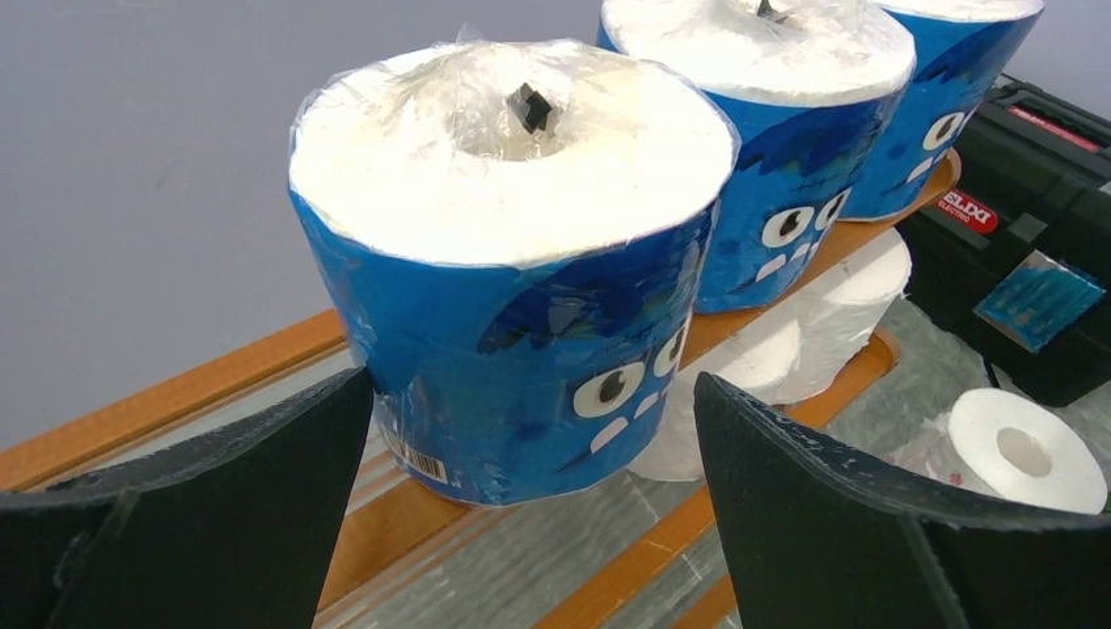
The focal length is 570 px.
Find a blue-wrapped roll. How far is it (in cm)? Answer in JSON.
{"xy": [511, 169], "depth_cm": 12.0}
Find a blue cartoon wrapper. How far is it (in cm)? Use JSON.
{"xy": [970, 33], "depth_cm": 21.7}
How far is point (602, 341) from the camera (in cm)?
12.8
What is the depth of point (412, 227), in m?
0.109
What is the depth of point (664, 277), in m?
0.124
